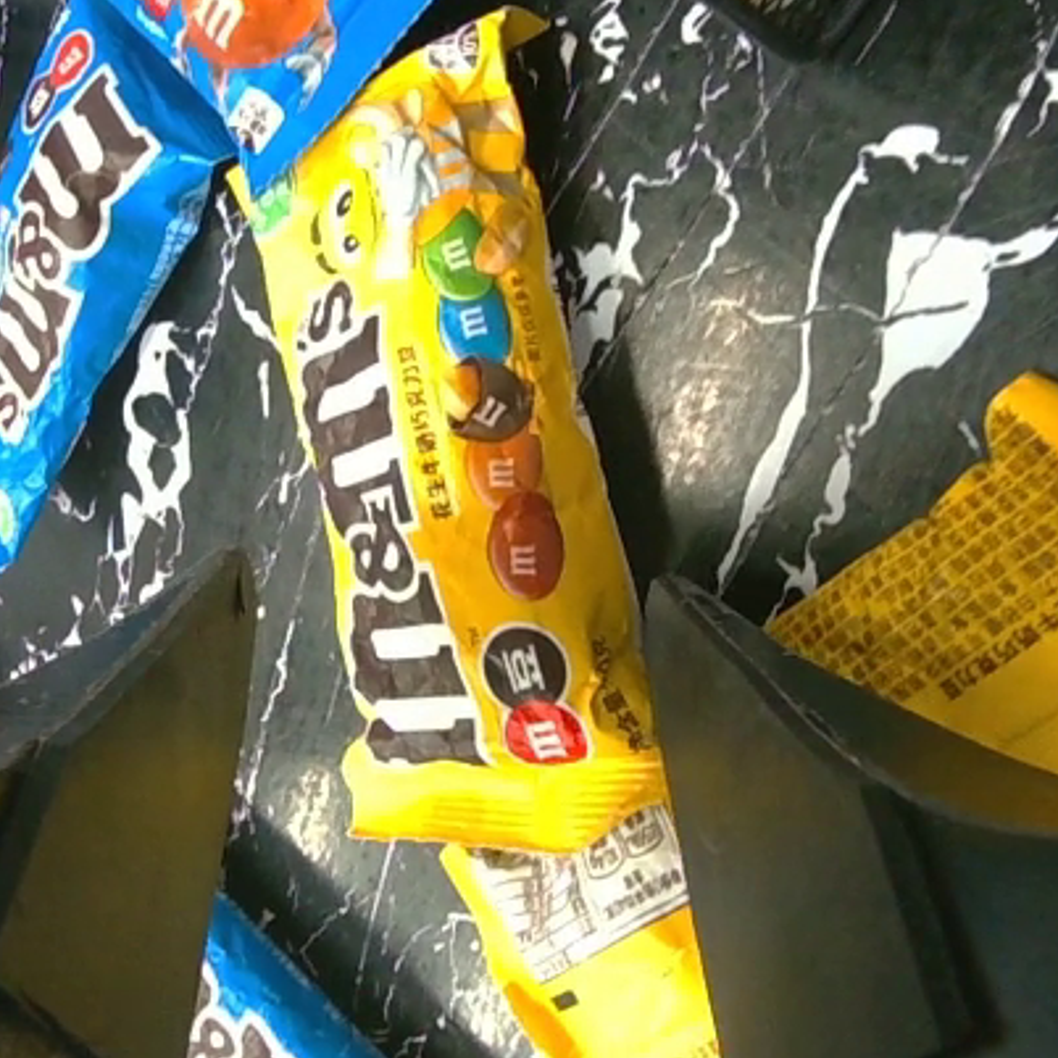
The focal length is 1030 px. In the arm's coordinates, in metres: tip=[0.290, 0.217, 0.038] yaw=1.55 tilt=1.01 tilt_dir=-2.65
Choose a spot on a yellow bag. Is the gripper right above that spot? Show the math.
Yellow bag: at (482, 585)
Going straight down, the gripper lands at: (440, 592)
Gap right in the picture: about 0.007 m
Gap up in the picture: about 0.002 m
Picture right, in the arm's axes = (cos(yaw), sin(yaw)) = (cos(1.55), sin(1.55)) = (0.021, 1.000)
Picture up, in the arm's axes = (-sin(yaw), cos(yaw)) = (-1.000, 0.021)
Move = gap right * picture right + gap up * picture up = 0.007 * (0.021, 1.000) + 0.002 * (-1.000, 0.021) = (-0.002, 0.007) m
Target = tip + move = (0.290, 0.217) + (-0.002, 0.007) = (0.288, 0.224) m
Length of the move = sqrt((-0.002)^2 + 0.007^2) = 0.007 m
Lined up (within 0.02 m)? 0.007 < 0.02, so yes
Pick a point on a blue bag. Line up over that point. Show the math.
Blue bag: at (85, 222)
Going straight down, the gripper lands at: (440, 592)
Gap right in the picture: about -0.087 m
Gap up in the picture: about 0.064 m
Picture right, in the arm's axes = (cos(yaw), sin(yaw)) = (cos(1.55), sin(1.55)) = (0.021, 1.000)
Picture up, in the arm's axes = (-sin(yaw), cos(yaw)) = (-1.000, 0.021)
Move = gap right * picture right + gap up * picture up = -0.087 * (0.021, 1.000) + 0.064 * (-1.000, 0.021) = (-0.066, -0.086) m
Target = tip + move = (0.290, 0.217) + (-0.066, -0.086) = (0.224, 0.131) m
Length of the move = sqrt((-0.066)^2 + (-0.086)^2) = 0.108 m
Lined up before the move (within 0.02 m)? 0.108 >= 0.02, so no
